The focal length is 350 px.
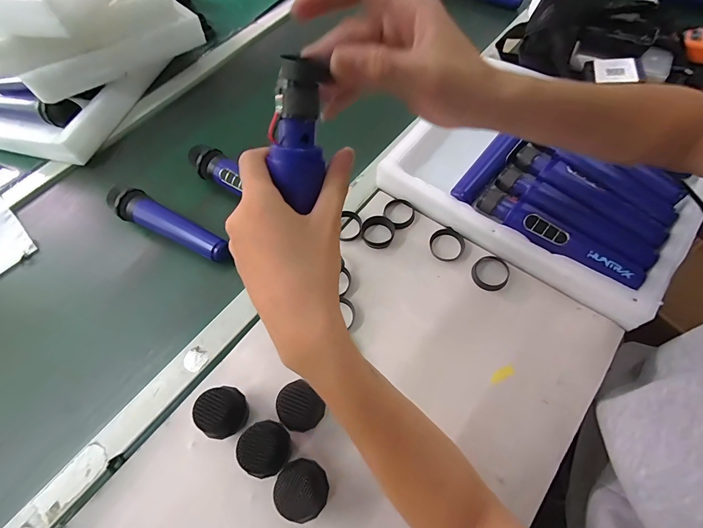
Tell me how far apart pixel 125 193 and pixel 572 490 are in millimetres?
705

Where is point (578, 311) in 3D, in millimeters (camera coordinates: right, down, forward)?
(264, 55, 409)

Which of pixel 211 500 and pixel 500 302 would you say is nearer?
pixel 211 500

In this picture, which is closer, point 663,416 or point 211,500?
point 663,416

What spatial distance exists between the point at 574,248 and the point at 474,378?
0.183m

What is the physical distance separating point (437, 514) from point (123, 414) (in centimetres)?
34.3

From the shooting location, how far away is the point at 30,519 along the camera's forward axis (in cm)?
35.2

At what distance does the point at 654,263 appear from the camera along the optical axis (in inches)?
15.29

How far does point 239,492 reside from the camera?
1.174ft

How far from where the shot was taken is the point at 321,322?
207mm

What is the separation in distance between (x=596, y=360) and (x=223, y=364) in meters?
0.417

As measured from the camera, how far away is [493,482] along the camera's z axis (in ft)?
1.132

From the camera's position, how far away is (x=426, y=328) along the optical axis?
0.413 meters

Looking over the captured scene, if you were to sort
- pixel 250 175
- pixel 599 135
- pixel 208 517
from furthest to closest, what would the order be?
pixel 208 517 → pixel 599 135 → pixel 250 175

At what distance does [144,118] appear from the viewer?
0.646 metres

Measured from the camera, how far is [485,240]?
17.28 inches

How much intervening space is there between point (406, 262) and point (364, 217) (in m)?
0.083

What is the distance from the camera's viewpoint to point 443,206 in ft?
1.464

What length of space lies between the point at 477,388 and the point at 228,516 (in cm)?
28.7

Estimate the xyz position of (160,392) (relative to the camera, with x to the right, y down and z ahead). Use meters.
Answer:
(-0.219, 0.147, 0.402)

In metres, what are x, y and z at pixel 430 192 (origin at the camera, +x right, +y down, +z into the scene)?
(0.101, -0.092, 0.450)

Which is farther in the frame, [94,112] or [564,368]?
[94,112]

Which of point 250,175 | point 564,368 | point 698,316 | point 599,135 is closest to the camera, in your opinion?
point 250,175
